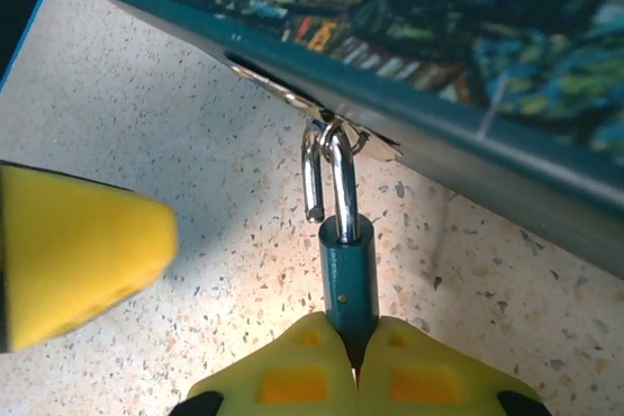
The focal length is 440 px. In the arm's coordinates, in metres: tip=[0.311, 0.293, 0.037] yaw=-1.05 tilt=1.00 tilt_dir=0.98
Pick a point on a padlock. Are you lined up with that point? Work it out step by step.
Padlock: pixel (346, 238)
Going straight down, the gripper lands at: (420, 347)
Gap right in the image ≈ 0.011 m, ignoring height (the point only appears left of the landing spot because of the viewpoint)
Gap up in the image ≈ 0.017 m
Image right, in the arm's axes = (cos(yaw), sin(yaw)) = (cos(-1.05), sin(-1.05)) = (0.498, -0.867)
Image up, in the arm's axes = (-sin(yaw), cos(yaw)) = (0.867, 0.498)
Move = gap right × image right + gap up × image up = 0.011 × (0.498, -0.867) + 0.017 × (0.867, 0.498) = (0.020, -0.001) m
Target = tip + move = (0.311, 0.293) + (0.020, -0.001) = (0.331, 0.292) m
Distance to move = √(0.020² + (-0.001)²) = 0.02002 m
Lined up (within 0.02 m)? 0.02002 ≥ 0.02, so no
